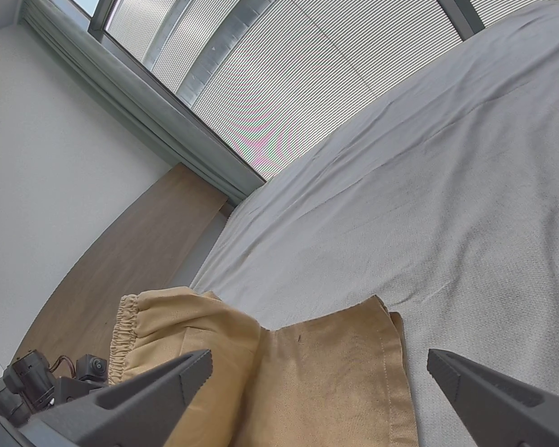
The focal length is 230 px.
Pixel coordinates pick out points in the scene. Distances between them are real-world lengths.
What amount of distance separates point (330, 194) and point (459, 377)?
1.621 ft

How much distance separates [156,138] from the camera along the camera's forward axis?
4.392ft

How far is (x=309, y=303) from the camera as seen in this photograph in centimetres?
33.3

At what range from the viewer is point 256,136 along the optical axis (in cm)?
133.9

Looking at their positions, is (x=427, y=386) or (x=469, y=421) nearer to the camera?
(x=469, y=421)

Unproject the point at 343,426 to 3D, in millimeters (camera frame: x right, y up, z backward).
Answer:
(53, -187, -166)

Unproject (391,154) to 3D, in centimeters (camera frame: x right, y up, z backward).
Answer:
(22.7, 14.5, -43.8)

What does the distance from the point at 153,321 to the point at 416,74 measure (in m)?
1.080

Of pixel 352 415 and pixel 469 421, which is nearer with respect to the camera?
pixel 469 421

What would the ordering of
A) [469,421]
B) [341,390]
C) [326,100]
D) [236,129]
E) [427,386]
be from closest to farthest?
[469,421] < [427,386] < [341,390] < [326,100] < [236,129]

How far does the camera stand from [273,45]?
1.001m

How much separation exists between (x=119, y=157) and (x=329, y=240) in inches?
55.56

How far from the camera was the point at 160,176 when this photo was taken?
4.540ft

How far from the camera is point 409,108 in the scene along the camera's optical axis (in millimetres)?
536

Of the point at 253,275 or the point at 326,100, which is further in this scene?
the point at 326,100

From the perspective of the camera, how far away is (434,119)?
0.394 metres

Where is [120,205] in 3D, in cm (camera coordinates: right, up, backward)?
(-84.7, 9.9, -114.1)

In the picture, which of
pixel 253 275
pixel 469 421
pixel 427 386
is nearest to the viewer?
pixel 469 421

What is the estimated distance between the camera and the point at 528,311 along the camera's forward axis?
4.11 inches

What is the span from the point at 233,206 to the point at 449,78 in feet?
4.443

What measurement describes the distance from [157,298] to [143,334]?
0.038 m

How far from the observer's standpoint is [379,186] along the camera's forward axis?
392mm

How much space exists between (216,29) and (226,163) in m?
0.735
